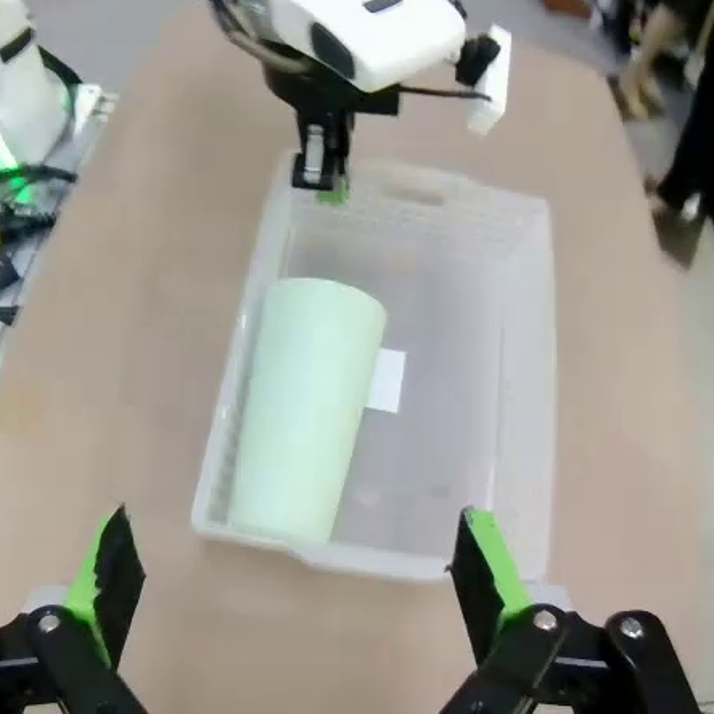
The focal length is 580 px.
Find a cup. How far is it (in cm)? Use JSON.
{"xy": [306, 409], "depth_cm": 33.3}
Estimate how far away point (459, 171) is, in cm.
54.1
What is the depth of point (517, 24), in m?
2.141
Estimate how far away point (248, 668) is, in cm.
34.1
